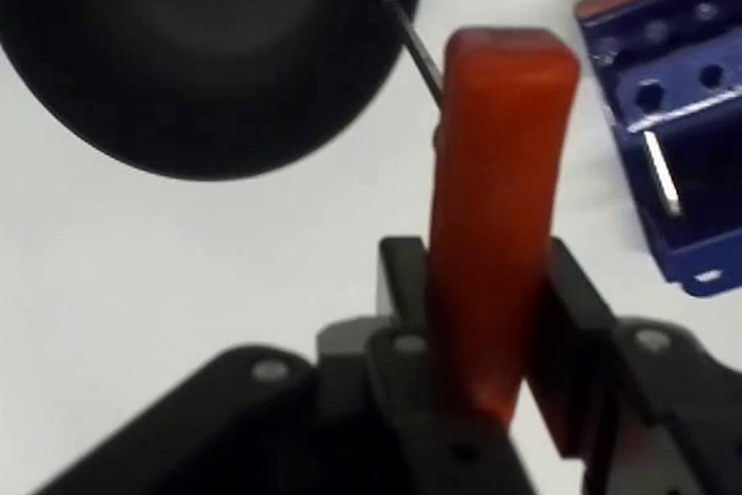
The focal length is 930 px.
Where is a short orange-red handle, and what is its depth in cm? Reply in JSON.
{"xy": [506, 163], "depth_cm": 14.0}
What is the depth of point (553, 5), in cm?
41.8
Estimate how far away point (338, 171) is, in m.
0.46
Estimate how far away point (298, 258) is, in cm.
47.8
